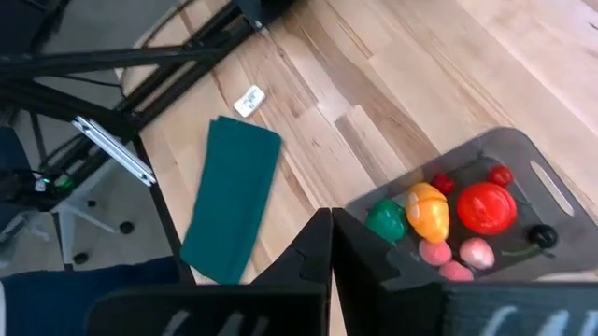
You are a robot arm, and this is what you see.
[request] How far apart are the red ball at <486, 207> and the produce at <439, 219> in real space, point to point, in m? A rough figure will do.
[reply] Approximately 0.05 m.
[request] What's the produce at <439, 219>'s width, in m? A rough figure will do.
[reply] Approximately 0.04 m.
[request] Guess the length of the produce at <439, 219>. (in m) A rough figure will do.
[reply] Approximately 0.06 m.
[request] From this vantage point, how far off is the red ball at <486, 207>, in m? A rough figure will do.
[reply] Approximately 0.31 m.
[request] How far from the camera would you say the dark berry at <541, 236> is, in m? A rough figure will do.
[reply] Approximately 0.31 m.
